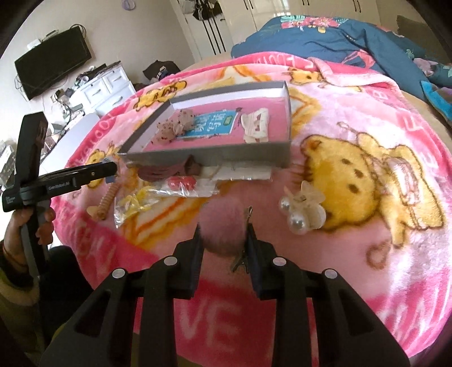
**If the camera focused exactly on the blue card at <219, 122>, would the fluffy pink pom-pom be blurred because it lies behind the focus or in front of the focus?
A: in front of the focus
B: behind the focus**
A

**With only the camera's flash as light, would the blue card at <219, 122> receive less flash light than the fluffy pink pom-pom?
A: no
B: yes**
B

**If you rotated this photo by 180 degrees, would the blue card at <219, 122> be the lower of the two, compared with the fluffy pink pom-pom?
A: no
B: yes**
B

